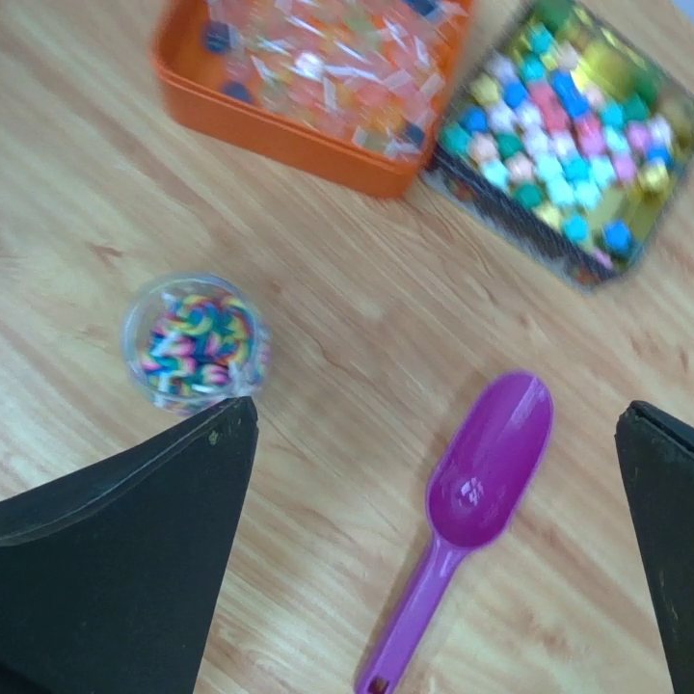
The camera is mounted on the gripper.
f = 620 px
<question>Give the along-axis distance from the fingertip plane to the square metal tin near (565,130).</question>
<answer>0.36 metres</answer>
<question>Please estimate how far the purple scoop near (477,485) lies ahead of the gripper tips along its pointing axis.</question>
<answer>0.10 metres</answer>
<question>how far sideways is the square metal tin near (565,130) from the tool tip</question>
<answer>right by 0.10 metres</answer>
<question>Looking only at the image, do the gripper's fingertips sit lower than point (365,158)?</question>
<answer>yes</answer>
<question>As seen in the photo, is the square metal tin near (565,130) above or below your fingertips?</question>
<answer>above</answer>
